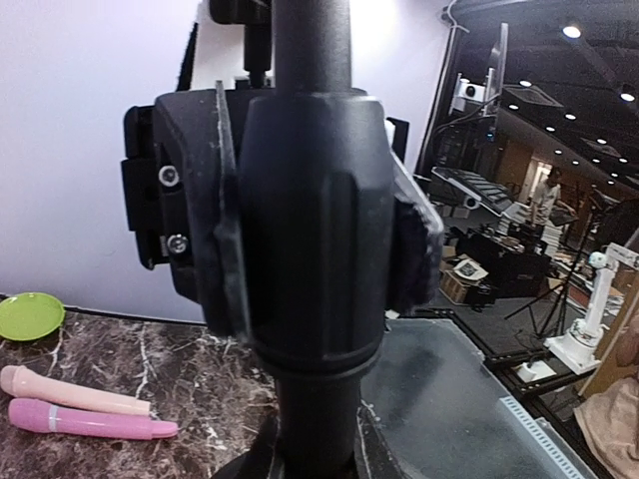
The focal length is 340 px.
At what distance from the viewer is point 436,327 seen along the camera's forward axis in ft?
2.75

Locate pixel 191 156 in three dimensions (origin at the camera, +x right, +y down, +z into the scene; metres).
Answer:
(-0.022, -0.016, 0.060)

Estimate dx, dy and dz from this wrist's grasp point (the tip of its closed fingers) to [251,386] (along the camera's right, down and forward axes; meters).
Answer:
(-0.101, 0.184, 0.428)

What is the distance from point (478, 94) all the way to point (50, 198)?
35.44 inches

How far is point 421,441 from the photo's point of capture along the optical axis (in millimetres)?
469

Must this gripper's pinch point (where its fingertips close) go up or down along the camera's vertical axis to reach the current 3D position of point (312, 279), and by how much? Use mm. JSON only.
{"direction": "up", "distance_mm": 48}

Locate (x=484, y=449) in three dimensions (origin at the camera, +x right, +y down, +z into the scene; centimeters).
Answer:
(29.8, 35.7, 46.0)

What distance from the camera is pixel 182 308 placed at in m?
0.68

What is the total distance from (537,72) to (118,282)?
4609 mm

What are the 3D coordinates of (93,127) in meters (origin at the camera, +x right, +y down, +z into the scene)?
(-0.394, -0.206, 0.510)

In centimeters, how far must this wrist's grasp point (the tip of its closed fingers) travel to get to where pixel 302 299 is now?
6.2

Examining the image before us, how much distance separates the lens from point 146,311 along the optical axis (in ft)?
2.19

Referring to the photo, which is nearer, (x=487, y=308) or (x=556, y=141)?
(x=487, y=308)

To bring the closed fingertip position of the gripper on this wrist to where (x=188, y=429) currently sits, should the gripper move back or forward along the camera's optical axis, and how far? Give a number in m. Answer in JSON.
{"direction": "forward", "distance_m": 0.315}

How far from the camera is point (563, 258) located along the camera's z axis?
356.2 cm

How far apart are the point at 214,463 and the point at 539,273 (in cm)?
402.4

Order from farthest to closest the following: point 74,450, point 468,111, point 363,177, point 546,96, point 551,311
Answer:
1. point 546,96
2. point 551,311
3. point 468,111
4. point 74,450
5. point 363,177

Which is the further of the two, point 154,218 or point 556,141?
point 556,141

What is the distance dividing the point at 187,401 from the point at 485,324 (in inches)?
108.92

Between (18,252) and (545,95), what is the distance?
16.726ft

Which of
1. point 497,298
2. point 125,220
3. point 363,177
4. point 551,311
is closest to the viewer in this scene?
point 363,177

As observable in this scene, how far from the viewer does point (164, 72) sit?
20.12 inches

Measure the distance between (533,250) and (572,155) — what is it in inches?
66.46

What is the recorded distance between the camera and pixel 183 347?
56.4cm

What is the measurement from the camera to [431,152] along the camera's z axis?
67.4cm

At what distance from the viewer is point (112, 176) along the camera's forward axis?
55.3cm

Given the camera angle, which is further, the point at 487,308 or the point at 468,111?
the point at 487,308
